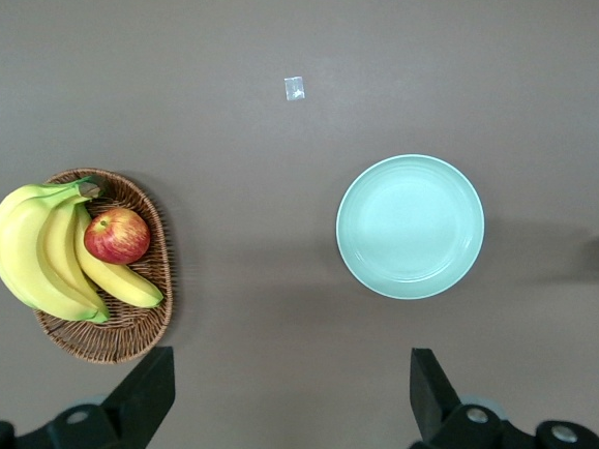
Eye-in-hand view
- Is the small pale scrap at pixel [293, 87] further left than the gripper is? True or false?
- true
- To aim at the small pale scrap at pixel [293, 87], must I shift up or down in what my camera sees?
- up
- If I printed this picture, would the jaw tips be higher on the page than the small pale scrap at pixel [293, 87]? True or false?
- false
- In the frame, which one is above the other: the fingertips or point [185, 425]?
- the fingertips
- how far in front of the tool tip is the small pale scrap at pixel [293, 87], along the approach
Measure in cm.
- approx. 39.8 centimeters
